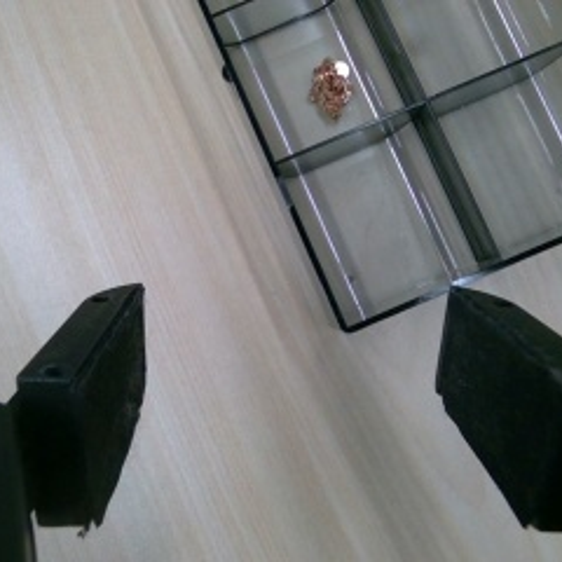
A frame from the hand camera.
How long is the small coppery trinket @ x=329, y=85, measured along its longest visible side? Round it.
Roughly 2 centimetres.
